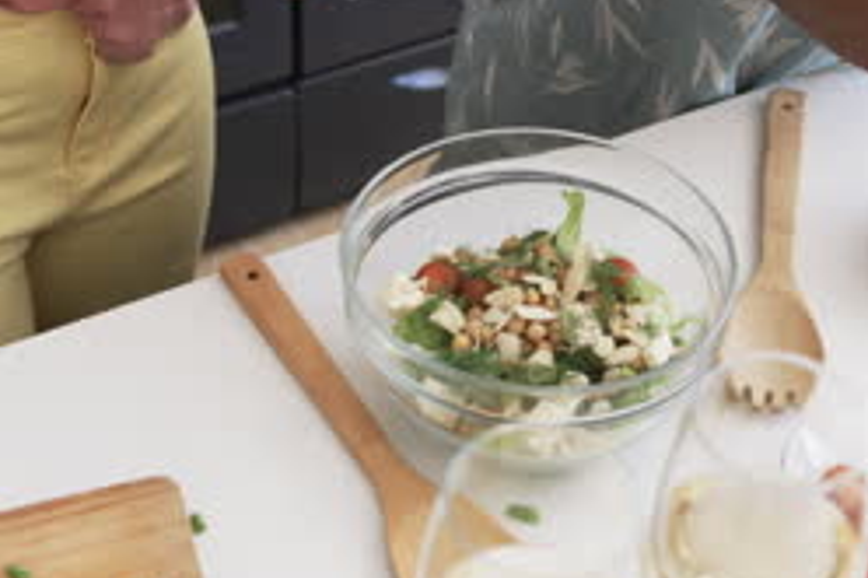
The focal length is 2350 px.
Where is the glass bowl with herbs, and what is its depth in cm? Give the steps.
Location: (537, 285)
Opposite edges: (341, 264), (729, 303)
Span in the image = sqrt((729 - 341)**2 + (303 - 264)**2) = 390 px
True span ~ 25.5 cm
Distance = focal length * true span / span in the image = 2350 * 25.5 / 390 = 153.7 cm
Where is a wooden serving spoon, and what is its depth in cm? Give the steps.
Location: (351, 422)
Opposite edges: (232, 257), (474, 544)
Span in the image = sqrt((474 - 232)**2 + (544 - 257)**2) = 375 px
True span ~ 23.9 cm
Distance = focal length * true span / span in the image = 2350 * 23.9 / 375 = 149.8 cm
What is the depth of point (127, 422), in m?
1.481
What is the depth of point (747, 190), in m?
1.692
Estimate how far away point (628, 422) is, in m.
1.446
